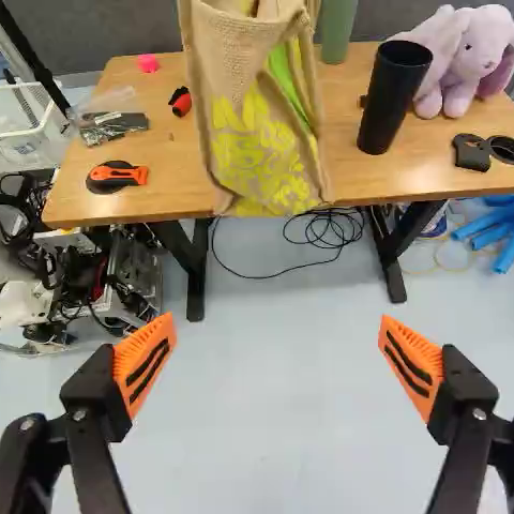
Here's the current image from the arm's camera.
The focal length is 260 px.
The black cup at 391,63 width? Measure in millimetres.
74 millimetres
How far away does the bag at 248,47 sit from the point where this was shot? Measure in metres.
0.191 metres
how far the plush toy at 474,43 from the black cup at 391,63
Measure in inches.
9.2 inches
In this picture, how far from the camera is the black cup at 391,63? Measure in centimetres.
38.2 centimetres
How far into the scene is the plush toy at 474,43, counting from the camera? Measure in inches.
18.1 inches
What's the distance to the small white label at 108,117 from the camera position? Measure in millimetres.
563 millimetres
